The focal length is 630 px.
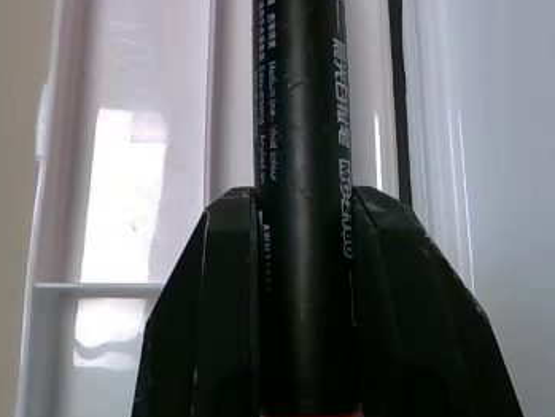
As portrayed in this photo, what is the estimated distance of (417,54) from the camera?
0.517 ft

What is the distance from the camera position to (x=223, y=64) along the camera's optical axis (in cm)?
15.9

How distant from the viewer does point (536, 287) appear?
0.418 feet

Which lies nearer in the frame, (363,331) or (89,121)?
(363,331)

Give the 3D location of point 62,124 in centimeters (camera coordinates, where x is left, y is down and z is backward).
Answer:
(5.3, -2.1, -15.2)

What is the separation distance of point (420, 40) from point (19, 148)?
0.340 feet

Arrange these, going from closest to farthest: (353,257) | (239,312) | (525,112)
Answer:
(239,312)
(353,257)
(525,112)

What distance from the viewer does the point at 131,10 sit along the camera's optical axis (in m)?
0.159

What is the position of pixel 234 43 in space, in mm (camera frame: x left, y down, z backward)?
(11, -43, -161)

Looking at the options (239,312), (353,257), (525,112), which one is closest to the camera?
(239,312)

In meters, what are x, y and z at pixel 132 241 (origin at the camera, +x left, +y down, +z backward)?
(0.034, 0.008, -0.147)

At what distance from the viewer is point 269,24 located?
4.50 inches

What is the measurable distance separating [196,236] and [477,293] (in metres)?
0.070

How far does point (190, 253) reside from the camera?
0.098 m

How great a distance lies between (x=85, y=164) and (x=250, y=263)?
73mm

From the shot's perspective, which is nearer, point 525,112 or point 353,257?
point 353,257

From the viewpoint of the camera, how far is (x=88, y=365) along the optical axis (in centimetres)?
14.0

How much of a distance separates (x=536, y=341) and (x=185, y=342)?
0.076m

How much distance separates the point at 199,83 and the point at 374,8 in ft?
0.167

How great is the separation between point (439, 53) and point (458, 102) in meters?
0.014

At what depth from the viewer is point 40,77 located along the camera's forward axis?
15.6cm

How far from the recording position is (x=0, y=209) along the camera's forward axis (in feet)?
0.485

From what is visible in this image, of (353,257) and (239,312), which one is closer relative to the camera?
(239,312)
